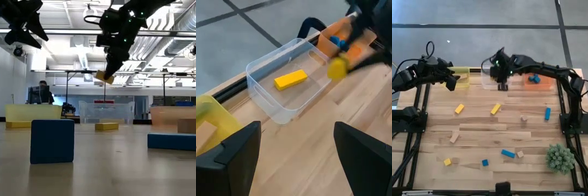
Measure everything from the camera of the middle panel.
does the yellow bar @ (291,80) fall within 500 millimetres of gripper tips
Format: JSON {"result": true}
